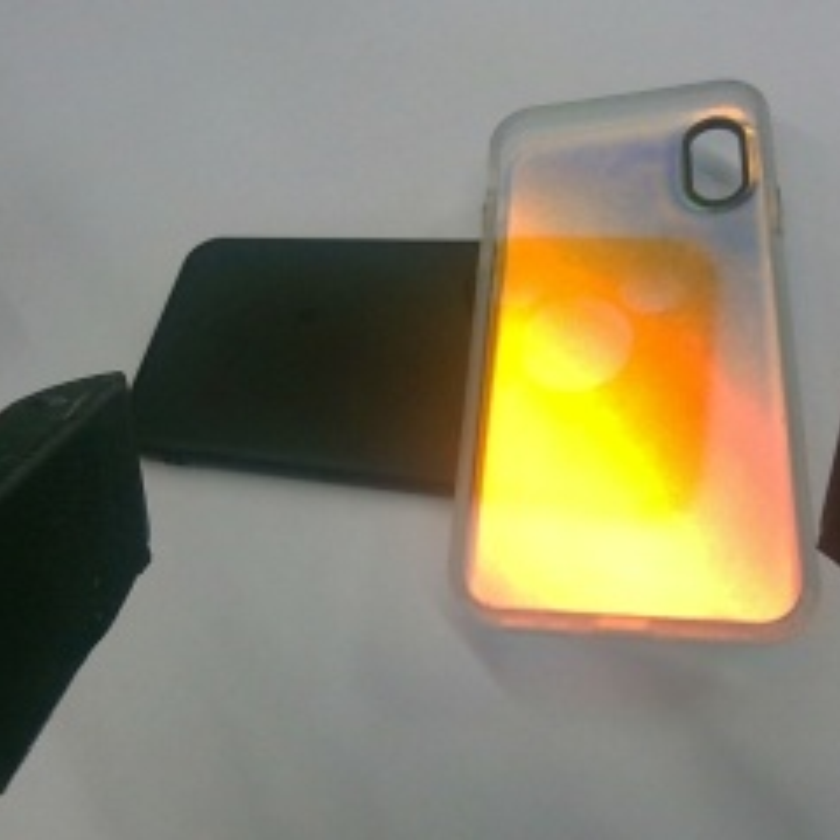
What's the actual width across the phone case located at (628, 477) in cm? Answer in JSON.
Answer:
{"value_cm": 7.5}
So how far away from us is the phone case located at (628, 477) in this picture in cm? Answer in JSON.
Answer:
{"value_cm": 17.7}
